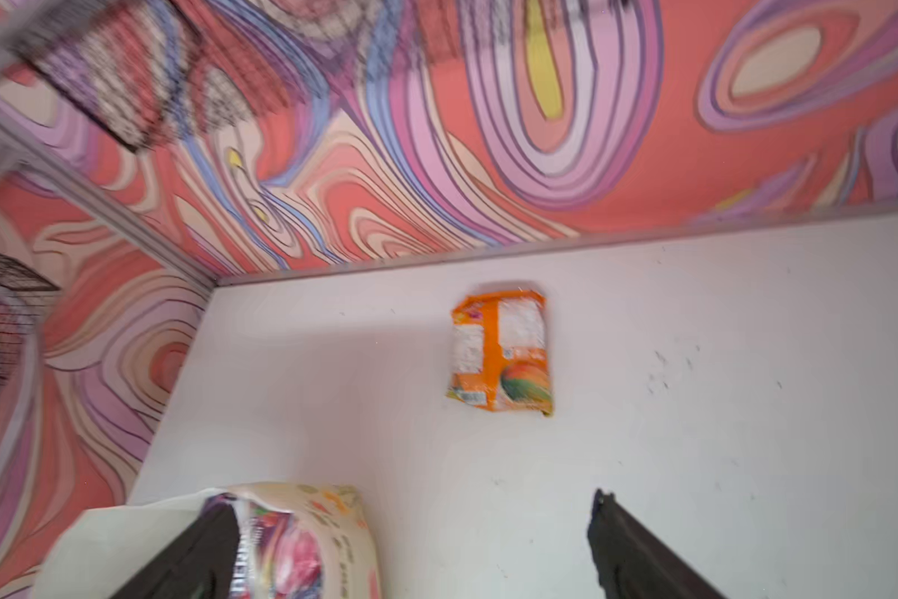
Grasp planning: width of the orange pouch? I need it in cm.
around 11.3 cm
